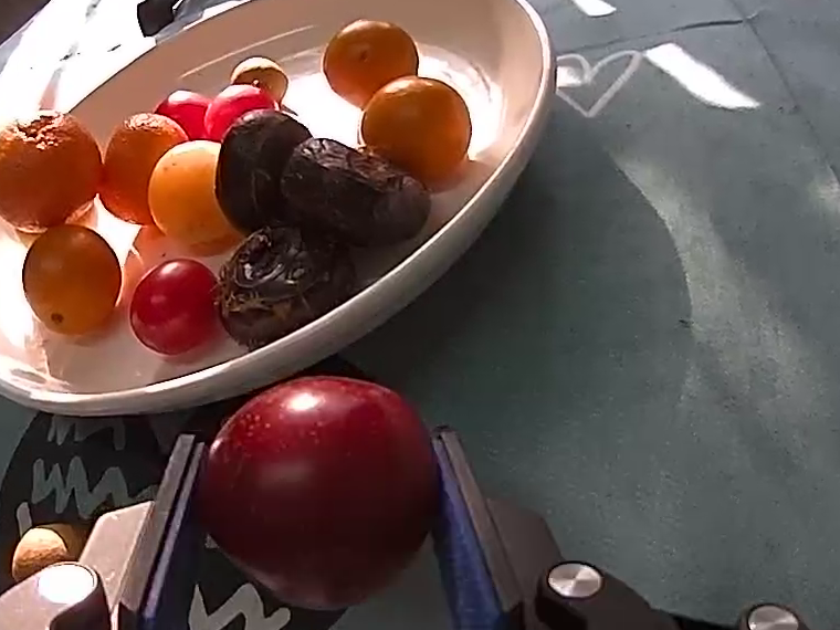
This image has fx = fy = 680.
width of the dark red plum at [321, 487] (centimetres)?
Answer:
roughly 3.9 cm
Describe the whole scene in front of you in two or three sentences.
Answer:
A white dish holding orange, yellow, red and dark brown fruit-like items sits on a grey-green surface with pale drawn markings. My gripper is holding a round, dark red item in front of the dish. Bright patches of light and shadows fall across the scene.
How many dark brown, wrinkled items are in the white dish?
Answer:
Three of them
Is the dark red plum at [321, 487] or the light blue printed cloth at [829, 445] the nearer one?
Answer:
That would be the dark red plum.
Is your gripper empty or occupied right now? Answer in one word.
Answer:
Occupied
how far the dark red plum at [321, 487] from the light blue printed cloth at [829, 445]
I need it in centimetres.
Answer:
Best guess: 11.9 cm.
